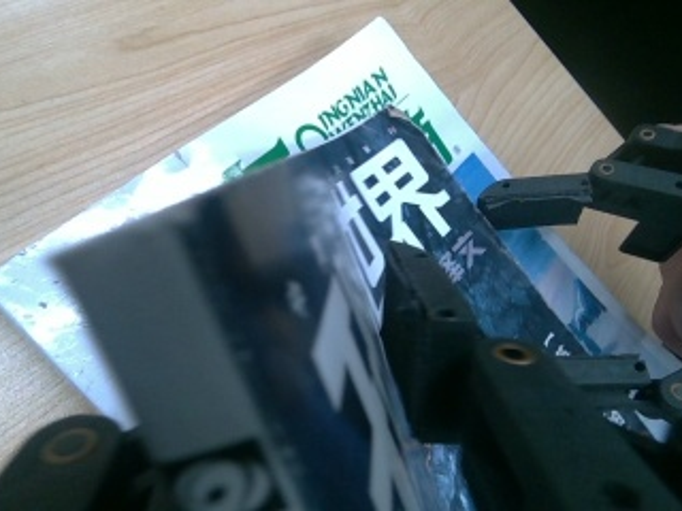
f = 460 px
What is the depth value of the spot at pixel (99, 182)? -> 14.5 cm
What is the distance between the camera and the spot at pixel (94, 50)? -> 16.0 cm
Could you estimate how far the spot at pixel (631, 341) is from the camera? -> 22.1 cm
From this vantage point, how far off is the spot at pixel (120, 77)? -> 16.1 cm
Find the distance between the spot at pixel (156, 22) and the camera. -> 17.8 cm
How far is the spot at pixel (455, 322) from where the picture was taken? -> 7.8 cm
